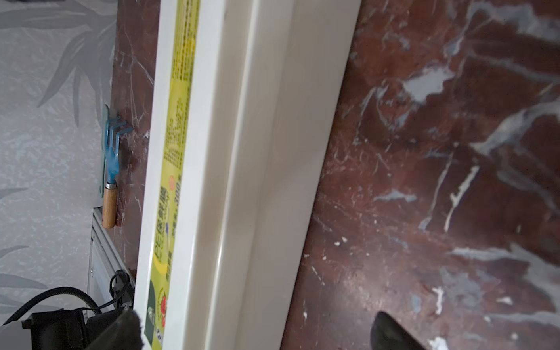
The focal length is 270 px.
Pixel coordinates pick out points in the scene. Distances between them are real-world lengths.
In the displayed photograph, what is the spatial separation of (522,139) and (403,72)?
0.059m

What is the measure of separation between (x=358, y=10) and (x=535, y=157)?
0.112 meters

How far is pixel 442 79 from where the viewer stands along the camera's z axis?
14.1 centimetres

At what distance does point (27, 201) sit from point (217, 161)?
62.4 centimetres

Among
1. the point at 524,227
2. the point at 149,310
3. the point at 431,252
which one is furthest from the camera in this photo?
the point at 149,310

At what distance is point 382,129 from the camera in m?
0.160

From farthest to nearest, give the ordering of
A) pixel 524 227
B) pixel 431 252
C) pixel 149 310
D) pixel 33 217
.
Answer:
pixel 33 217, pixel 149 310, pixel 431 252, pixel 524 227

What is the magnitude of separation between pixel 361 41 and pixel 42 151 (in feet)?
2.055

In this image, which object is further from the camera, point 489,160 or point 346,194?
point 346,194

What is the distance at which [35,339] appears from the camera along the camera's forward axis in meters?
0.295

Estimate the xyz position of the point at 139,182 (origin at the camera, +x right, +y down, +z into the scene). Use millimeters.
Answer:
(-227, 11, 406)

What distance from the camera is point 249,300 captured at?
169 millimetres

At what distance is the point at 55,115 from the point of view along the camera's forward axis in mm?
491

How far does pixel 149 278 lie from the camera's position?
0.553 ft

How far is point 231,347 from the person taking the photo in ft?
0.529

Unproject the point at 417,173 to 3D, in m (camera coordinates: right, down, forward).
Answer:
(0.072, -0.001, 0.150)

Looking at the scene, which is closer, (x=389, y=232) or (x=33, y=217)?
(x=389, y=232)

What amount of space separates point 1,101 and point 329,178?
605mm

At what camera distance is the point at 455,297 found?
0.141 metres

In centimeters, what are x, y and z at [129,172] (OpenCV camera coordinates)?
(-25.9, -0.4, 43.2)

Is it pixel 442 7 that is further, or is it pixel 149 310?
pixel 149 310

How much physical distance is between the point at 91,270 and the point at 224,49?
0.717 metres

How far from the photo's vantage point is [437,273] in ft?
0.476
